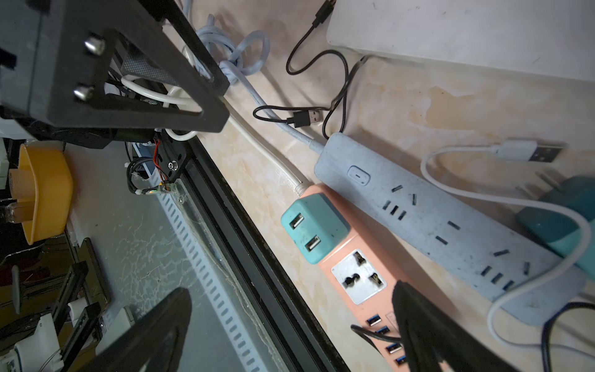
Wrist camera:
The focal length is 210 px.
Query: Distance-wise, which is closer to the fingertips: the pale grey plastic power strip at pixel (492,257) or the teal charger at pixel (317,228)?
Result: the teal charger
